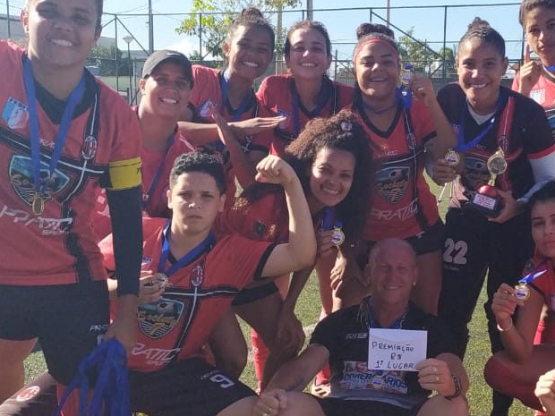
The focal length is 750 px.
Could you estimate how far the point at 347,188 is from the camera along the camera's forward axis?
3.50 m

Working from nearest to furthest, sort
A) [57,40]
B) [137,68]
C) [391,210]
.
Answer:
[57,40], [391,210], [137,68]

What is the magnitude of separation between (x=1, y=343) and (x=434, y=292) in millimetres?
2062

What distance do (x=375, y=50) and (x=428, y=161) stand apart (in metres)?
0.61

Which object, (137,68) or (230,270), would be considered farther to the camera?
(137,68)

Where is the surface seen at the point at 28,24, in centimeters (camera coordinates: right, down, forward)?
(-81, -60, 266)

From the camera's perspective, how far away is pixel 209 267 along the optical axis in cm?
321

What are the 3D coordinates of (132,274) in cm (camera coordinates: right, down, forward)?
(-52, 24, 281)

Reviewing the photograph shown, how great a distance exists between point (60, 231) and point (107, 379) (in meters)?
0.54

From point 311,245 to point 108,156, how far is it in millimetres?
923

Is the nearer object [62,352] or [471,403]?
[62,352]

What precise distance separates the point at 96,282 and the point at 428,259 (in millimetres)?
1771

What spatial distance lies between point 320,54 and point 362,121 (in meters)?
0.49

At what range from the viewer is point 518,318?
3322 millimetres

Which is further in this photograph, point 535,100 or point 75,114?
point 535,100

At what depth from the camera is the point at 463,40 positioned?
373 centimetres

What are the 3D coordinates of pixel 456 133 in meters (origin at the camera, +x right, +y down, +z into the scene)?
(0.90, -0.38, 3.76)

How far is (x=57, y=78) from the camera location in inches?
105

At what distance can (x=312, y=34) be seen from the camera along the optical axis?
4.02 metres

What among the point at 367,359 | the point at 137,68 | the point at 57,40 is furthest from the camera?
the point at 137,68

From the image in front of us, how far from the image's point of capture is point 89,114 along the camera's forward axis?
8.89 feet

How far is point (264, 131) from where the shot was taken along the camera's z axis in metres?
4.04

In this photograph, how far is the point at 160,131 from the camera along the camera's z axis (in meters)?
4.06
